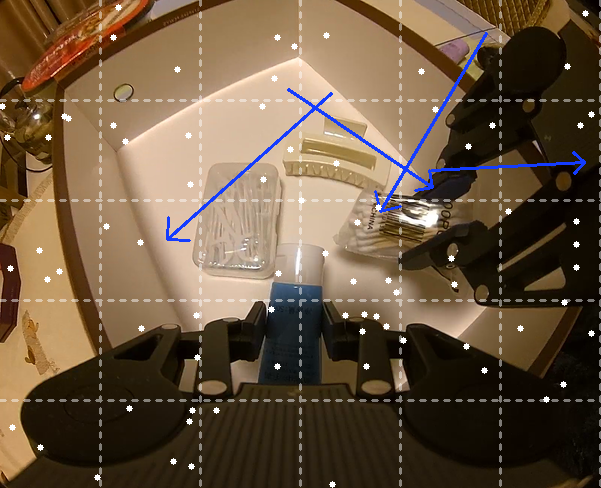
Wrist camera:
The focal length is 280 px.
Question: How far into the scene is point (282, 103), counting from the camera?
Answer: 259 mm

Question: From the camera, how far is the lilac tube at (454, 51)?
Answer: 269 mm

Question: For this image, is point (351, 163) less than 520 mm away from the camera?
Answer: Yes

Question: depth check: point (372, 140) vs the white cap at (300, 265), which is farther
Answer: Point (372, 140)

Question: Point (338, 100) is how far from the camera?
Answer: 260 mm

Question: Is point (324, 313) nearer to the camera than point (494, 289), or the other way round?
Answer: Point (494, 289)

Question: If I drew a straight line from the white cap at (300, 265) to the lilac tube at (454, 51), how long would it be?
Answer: 365 mm

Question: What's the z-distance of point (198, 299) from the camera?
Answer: 203 mm

